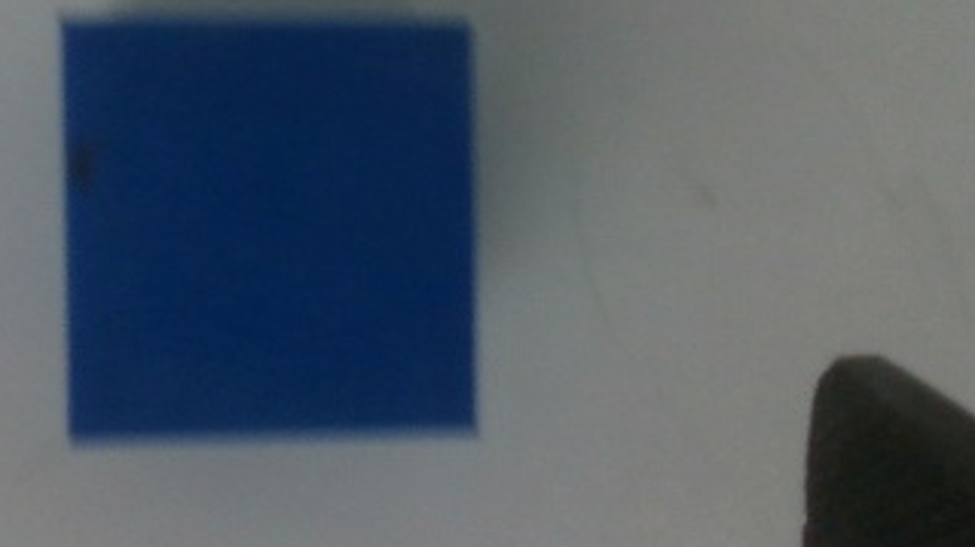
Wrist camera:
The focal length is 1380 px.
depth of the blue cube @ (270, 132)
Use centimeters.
16.6

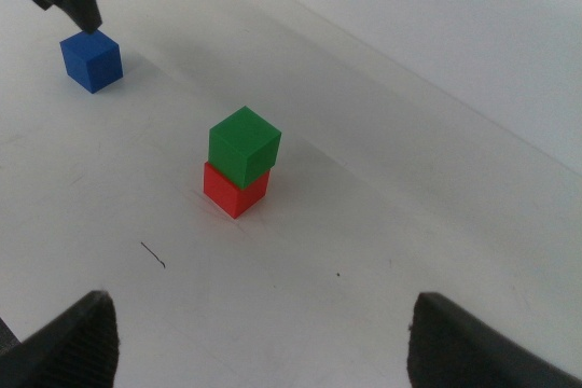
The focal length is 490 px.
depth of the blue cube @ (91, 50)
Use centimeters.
58.0

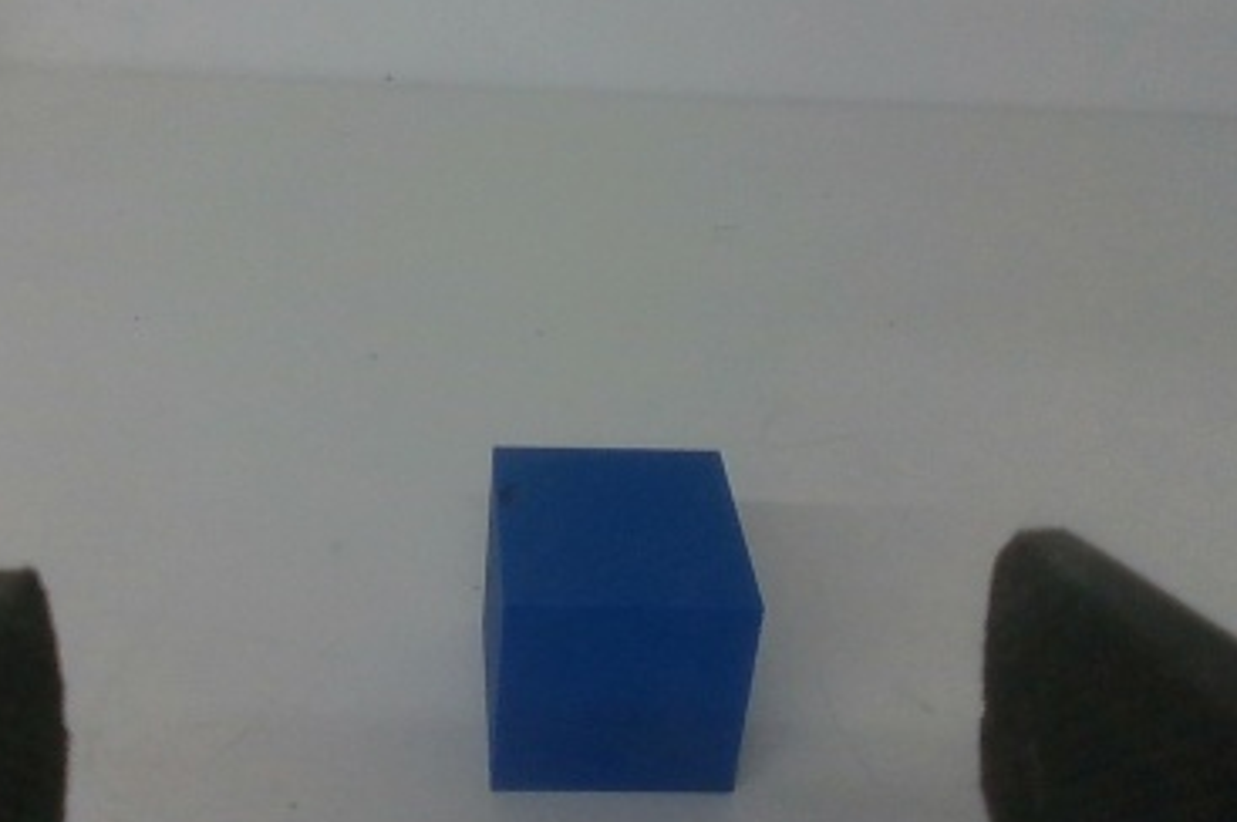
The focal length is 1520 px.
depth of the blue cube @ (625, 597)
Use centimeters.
28.7

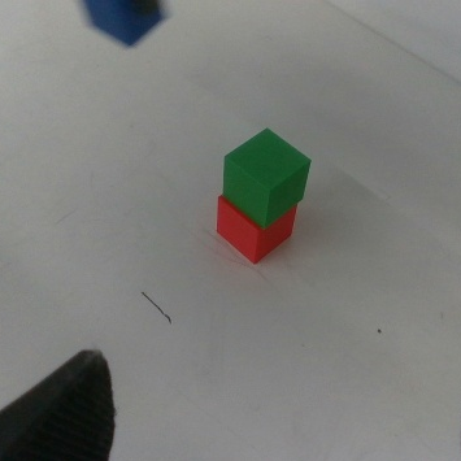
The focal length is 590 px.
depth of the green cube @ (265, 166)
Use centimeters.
45.4

